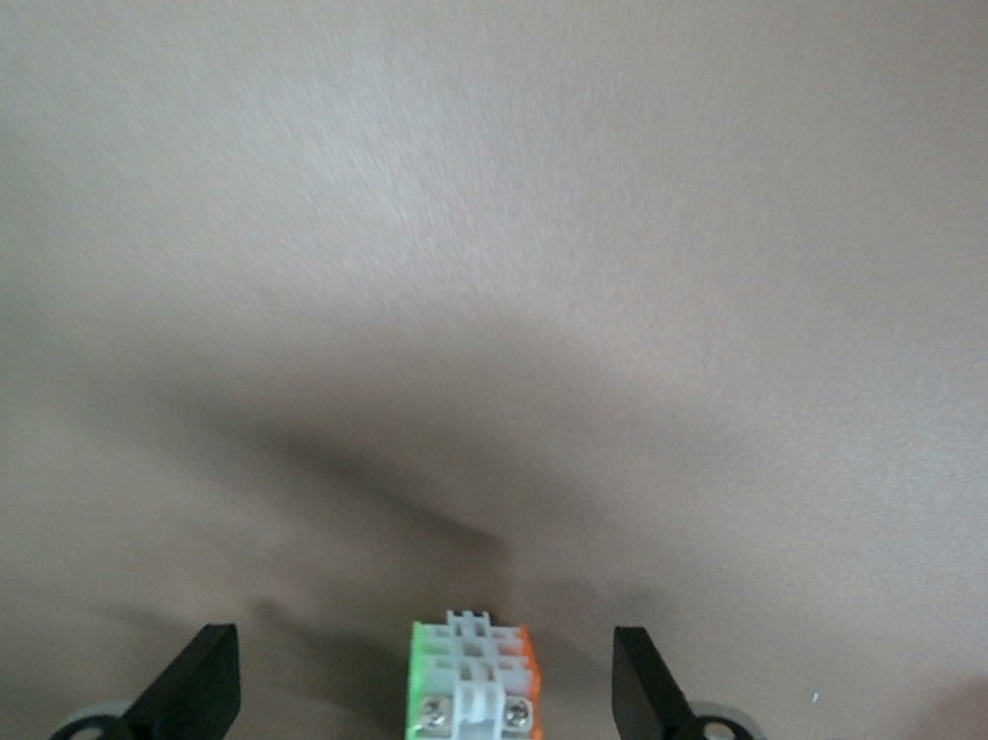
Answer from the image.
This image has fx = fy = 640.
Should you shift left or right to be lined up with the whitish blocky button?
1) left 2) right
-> 2)
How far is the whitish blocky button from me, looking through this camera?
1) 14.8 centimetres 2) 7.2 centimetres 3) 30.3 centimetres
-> 1)
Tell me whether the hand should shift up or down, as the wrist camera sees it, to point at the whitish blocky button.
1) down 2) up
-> 1)
